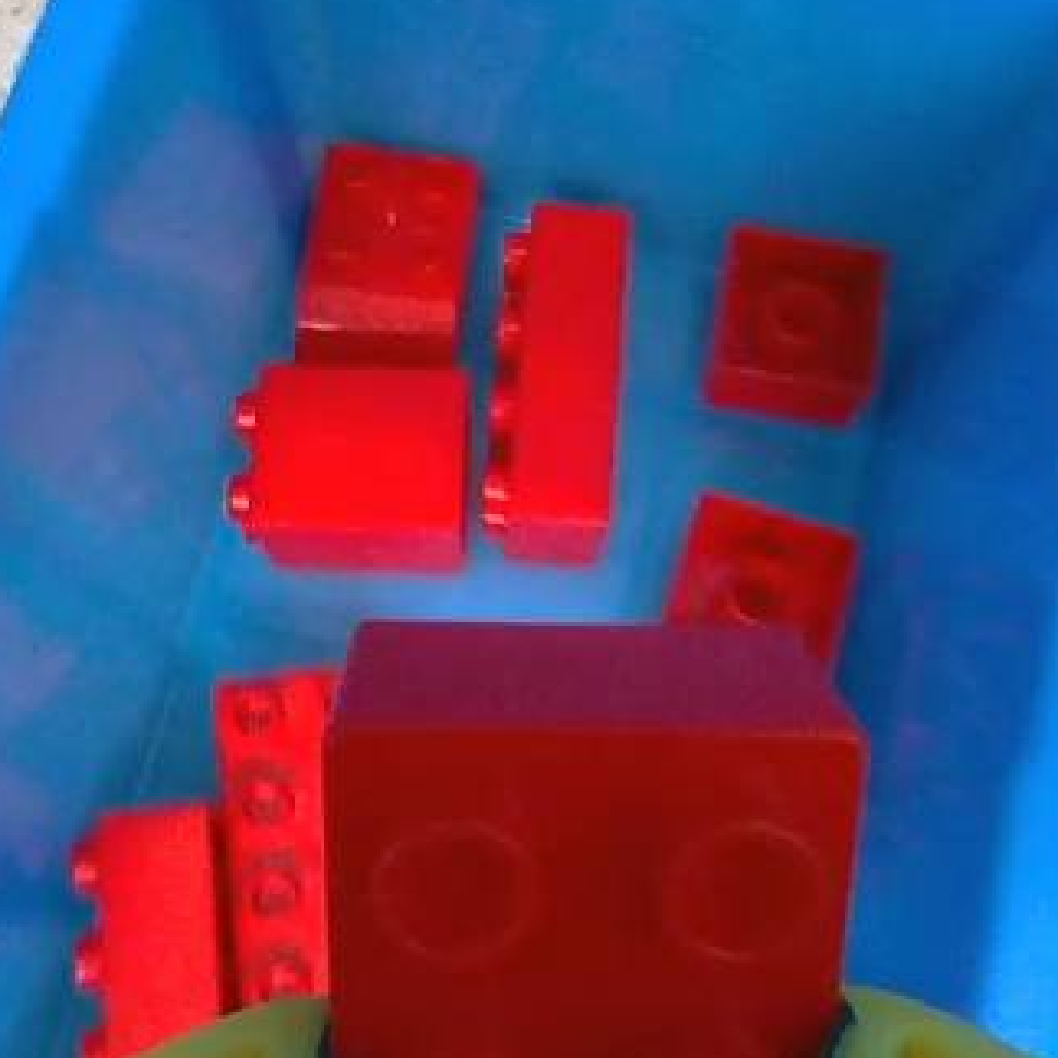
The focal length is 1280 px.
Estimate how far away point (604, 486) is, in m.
0.227
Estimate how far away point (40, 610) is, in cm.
18.7
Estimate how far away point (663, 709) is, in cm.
7.7
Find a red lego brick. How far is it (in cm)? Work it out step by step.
Position in the image: (591, 827)
Edges: (332, 1007), (836, 1007)
Apparent size = 836 - 332 = 504 px
Real size ≈ 3.1 cm
Depth = focal length × real size / apparent size = 1280 × 3.1 / 504 = 7.9 cm
